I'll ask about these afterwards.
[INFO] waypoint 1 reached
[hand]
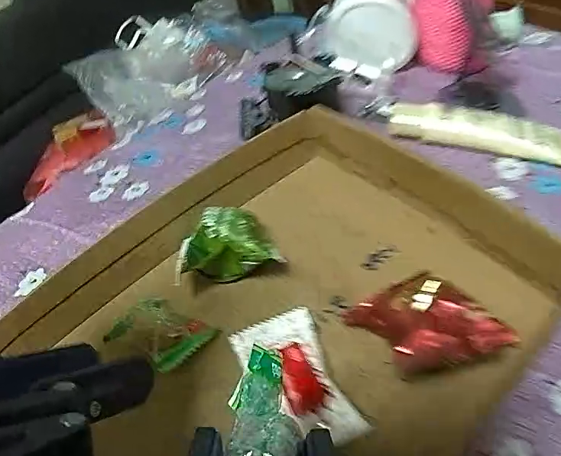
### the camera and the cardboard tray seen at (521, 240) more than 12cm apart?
yep

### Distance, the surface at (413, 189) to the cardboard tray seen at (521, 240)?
roughly 7.2cm

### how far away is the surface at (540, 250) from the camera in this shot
The surface at (540, 250) sits about 20.6cm away.

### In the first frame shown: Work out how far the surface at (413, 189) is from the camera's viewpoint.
It's 26.6cm away.

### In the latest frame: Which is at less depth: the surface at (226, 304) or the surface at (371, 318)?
The closer one is the surface at (371, 318).

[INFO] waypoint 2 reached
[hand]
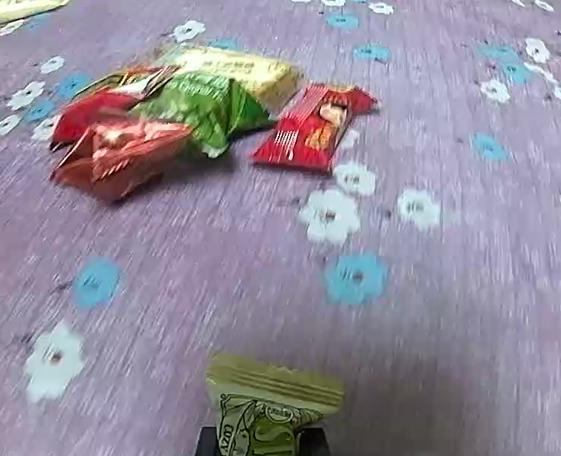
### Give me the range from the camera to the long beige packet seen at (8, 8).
Roughly 33.0cm from the viewpoint.

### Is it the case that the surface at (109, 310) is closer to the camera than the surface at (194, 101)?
yep

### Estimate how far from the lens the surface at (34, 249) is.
Roughly 16.8cm.

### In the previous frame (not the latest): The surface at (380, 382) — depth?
Its depth is about 19.6cm.

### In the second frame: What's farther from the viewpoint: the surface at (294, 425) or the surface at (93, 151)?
The surface at (93, 151), by depth.

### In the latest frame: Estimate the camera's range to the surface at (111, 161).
The depth is 15.8cm.

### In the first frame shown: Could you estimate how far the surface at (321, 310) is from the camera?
I'd estimate 23.0cm.

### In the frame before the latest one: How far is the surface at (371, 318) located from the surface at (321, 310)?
My estimate is 3.0cm.

